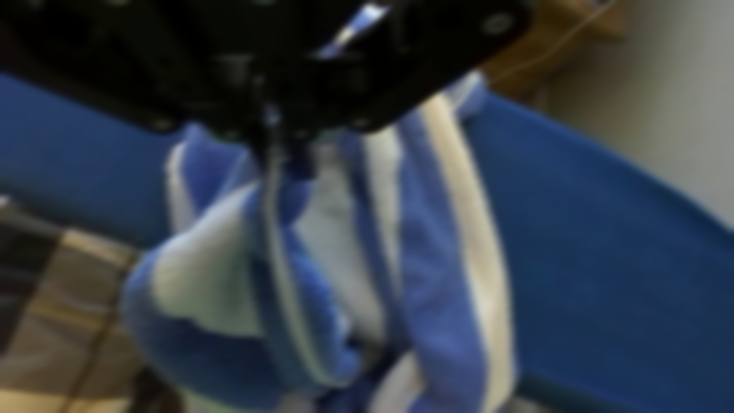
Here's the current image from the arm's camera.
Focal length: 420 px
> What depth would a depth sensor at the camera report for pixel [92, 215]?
321 millimetres, roughly.
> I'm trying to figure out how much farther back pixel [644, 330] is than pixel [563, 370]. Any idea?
68 millimetres behind.
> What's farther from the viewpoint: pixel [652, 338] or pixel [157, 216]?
The more distant is pixel [652, 338].
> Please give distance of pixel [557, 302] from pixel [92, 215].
448 millimetres
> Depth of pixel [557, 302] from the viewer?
Its depth is about 456 millimetres.
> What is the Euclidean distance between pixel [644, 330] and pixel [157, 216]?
I'd say 535 millimetres.
